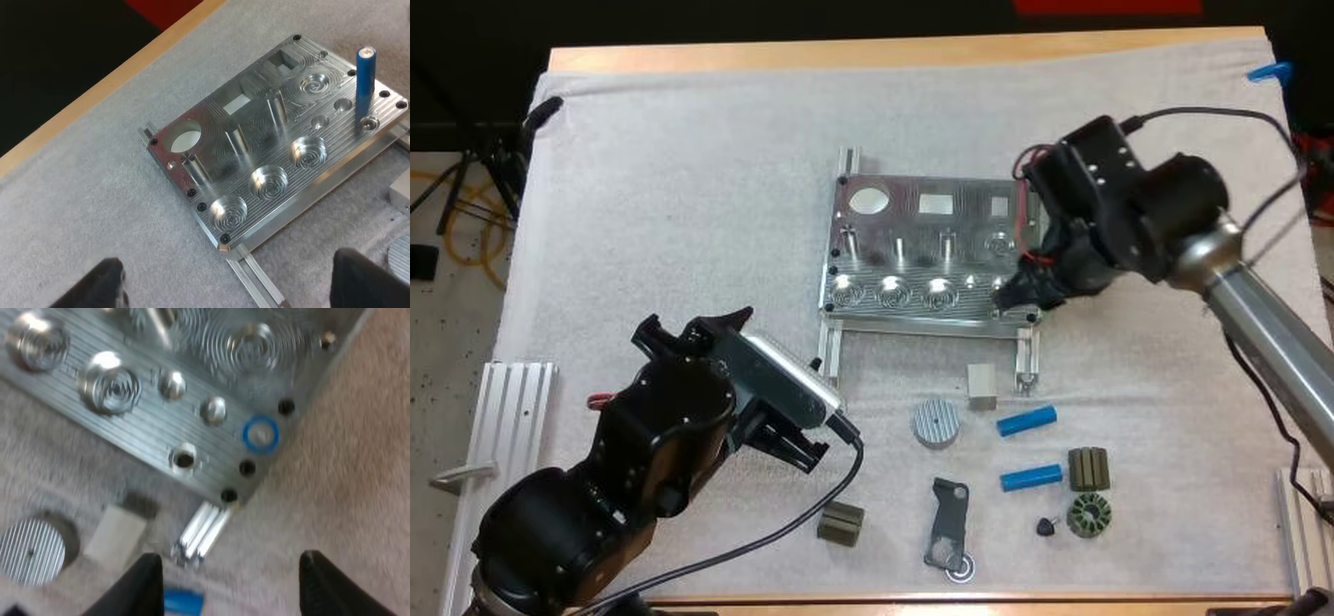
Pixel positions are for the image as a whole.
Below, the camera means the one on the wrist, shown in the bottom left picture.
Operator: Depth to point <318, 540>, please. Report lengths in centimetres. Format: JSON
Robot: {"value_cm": 30.6}
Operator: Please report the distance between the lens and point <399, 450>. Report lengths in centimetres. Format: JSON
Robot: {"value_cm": 30.0}
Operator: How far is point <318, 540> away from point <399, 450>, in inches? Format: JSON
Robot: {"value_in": 3.6}
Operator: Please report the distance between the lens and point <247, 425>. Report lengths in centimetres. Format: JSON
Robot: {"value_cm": 24.5}
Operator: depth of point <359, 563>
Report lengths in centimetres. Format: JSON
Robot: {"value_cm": 30.6}
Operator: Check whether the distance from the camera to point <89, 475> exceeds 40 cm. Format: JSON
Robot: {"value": false}
